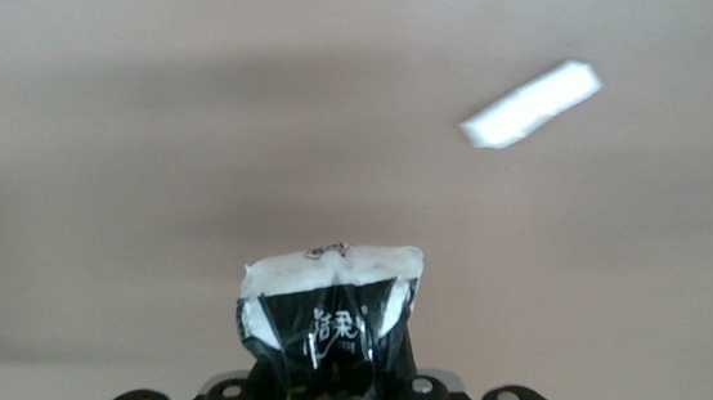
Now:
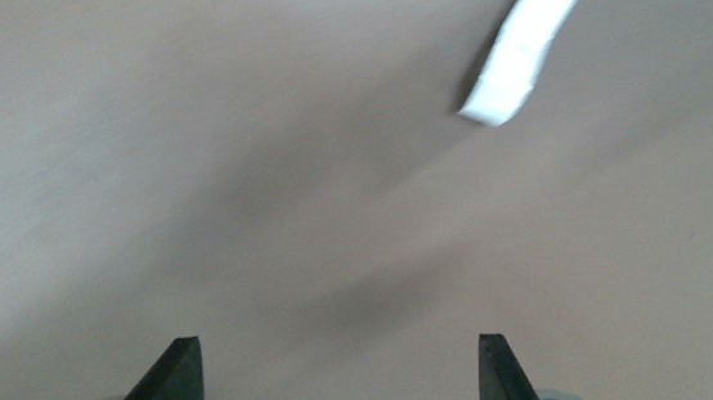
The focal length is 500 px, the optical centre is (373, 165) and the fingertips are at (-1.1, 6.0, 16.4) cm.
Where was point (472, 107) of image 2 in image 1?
[471, 126]
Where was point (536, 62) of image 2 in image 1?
[533, 121]
